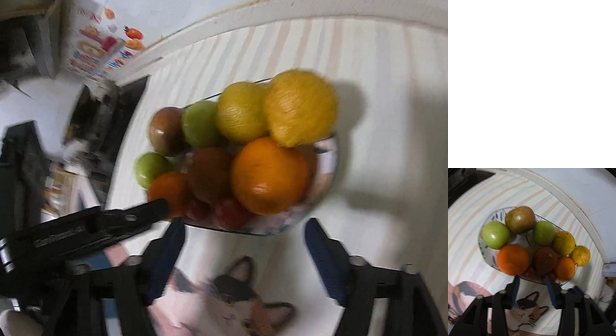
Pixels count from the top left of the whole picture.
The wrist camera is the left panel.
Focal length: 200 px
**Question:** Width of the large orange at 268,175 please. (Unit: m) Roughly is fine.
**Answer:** 0.06

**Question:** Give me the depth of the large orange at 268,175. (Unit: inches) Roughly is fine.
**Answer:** 6

